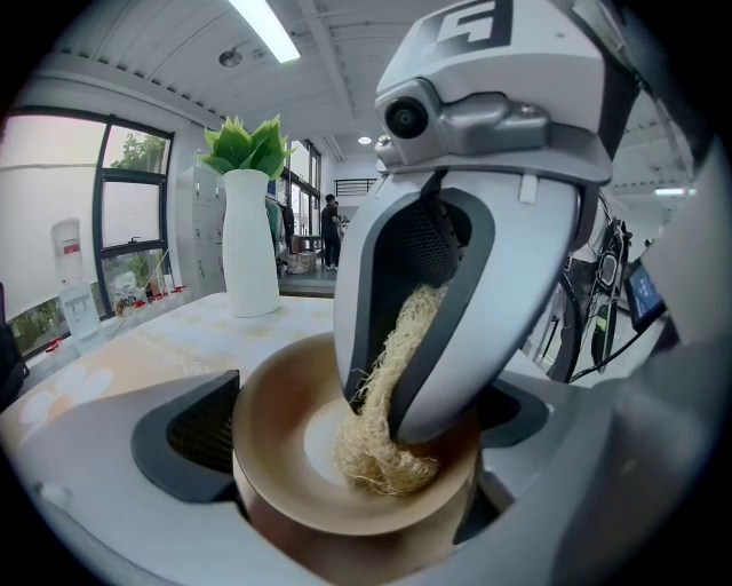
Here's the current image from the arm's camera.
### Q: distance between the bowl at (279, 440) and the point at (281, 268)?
Around 379.6 cm.

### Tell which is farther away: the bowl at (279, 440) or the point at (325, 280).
The point at (325, 280) sits farther back.

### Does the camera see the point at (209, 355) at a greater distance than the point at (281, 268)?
no

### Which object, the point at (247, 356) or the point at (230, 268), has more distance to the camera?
The more distant is the point at (230, 268).

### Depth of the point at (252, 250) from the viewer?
Somewhere near 24.4 cm.

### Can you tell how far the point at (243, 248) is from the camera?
That's 23.5 cm.

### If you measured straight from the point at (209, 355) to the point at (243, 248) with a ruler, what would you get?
Just about 16.2 cm.

